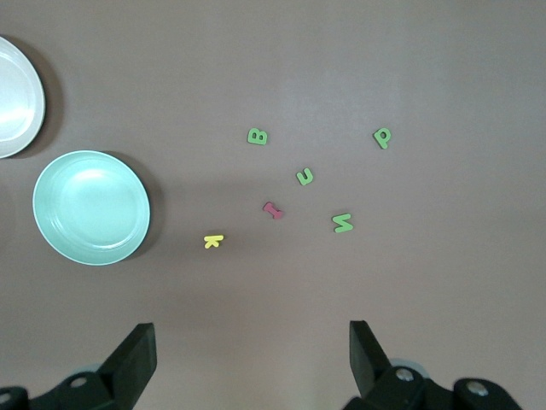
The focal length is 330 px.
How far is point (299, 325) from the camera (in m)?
0.62
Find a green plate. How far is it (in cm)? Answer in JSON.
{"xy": [90, 201], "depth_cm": 57.2}
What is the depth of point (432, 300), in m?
0.61
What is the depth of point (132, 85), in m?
0.54
